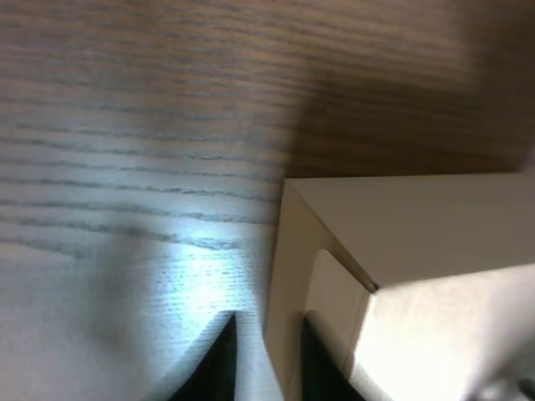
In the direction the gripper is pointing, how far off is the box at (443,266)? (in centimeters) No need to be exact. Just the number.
4

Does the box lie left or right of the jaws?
right

